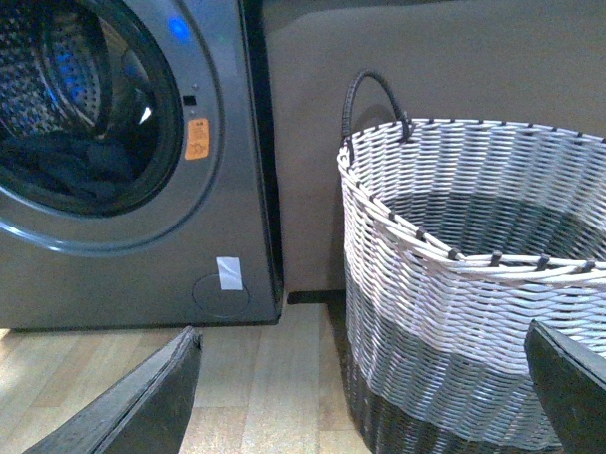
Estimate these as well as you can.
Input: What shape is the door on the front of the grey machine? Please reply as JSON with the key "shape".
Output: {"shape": "round"}
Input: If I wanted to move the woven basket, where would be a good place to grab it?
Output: By the dark loop handle on its rim
Input: How far forward along the gripper's pointing direction does the woven basket at column 479, row 300 sit relative to the gripper's fingertips? Measure in m. No need to be exact.
Output: 0.19 m
Input: Does the woven basket at column 479, row 300 lie left or right of the jaws?
Output: right
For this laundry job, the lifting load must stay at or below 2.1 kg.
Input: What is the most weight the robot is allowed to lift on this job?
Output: The robot may lift up to 2.1 kg.
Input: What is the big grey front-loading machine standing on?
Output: A light wood-look floor
